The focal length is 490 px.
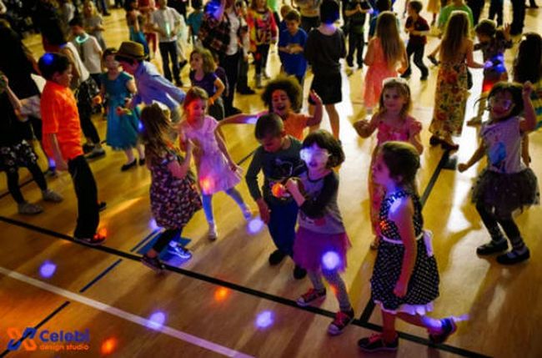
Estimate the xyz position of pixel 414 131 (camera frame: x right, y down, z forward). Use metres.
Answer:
(0.96, -0.32, 3.27)

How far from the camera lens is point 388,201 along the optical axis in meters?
2.42

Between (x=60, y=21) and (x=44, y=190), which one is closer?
(x=44, y=190)

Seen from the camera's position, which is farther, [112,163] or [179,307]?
[112,163]

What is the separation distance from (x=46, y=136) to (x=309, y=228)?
2.16 meters

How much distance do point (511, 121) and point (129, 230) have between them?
10.4 ft

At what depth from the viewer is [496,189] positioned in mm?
3295

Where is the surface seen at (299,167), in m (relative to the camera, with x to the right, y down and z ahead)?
(0.18, -0.07, 2.99)

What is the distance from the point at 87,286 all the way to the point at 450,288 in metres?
2.63

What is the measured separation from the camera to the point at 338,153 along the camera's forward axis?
8.82 ft

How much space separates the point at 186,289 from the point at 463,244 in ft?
6.89

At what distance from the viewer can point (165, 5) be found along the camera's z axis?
7566 mm

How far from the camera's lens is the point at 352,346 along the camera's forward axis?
9.50 ft

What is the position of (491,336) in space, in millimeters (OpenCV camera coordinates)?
(1301, 929, 2869)

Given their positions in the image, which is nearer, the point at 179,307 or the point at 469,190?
the point at 179,307

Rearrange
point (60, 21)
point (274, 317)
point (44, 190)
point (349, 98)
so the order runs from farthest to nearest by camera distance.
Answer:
point (349, 98)
point (60, 21)
point (44, 190)
point (274, 317)

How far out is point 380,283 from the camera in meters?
2.56

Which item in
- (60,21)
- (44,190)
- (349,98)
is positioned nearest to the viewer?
(44,190)

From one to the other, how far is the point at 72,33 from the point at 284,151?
4712 mm

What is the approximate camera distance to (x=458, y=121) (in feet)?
16.2

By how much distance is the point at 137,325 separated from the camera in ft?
10.7

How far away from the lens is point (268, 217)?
10.2ft

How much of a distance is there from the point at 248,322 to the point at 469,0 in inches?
340
